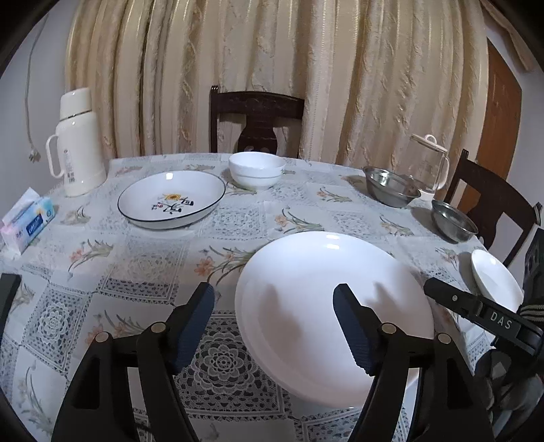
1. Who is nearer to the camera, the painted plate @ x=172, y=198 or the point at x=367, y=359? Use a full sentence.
Looking at the painted plate @ x=172, y=198 and the point at x=367, y=359, what sits nearer the lens is the point at x=367, y=359.
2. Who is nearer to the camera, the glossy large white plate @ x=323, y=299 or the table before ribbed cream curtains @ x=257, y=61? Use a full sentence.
Looking at the glossy large white plate @ x=323, y=299 and the table before ribbed cream curtains @ x=257, y=61, what sits nearer the lens is the glossy large white plate.
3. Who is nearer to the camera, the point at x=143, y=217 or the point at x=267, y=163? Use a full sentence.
Looking at the point at x=143, y=217 and the point at x=267, y=163, what sits nearer the lens is the point at x=143, y=217.
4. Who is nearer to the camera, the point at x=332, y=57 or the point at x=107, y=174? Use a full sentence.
Looking at the point at x=332, y=57 and the point at x=107, y=174, what sits nearer the lens is the point at x=107, y=174.
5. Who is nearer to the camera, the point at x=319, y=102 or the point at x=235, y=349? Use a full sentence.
Looking at the point at x=319, y=102 and the point at x=235, y=349, what sits nearer the lens is the point at x=235, y=349.
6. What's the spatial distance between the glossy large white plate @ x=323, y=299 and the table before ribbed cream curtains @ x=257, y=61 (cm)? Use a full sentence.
The table before ribbed cream curtains @ x=257, y=61 lies at a distance from the glossy large white plate @ x=323, y=299 of about 82.5 centimeters.
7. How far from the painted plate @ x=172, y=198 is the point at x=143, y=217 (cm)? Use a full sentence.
Measured point to point, the point at x=143, y=217 and the painted plate @ x=172, y=198 are 6.7 centimeters apart.
